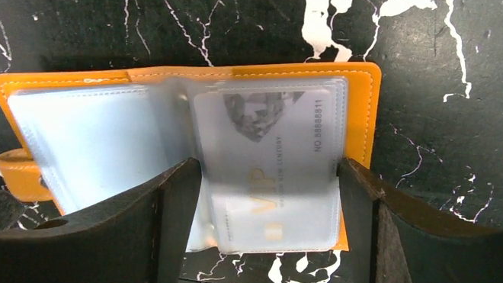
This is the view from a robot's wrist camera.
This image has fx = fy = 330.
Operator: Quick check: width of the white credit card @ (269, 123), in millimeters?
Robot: Approximately 59 mm.
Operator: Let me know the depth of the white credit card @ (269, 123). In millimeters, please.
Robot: Depth: 135 mm.
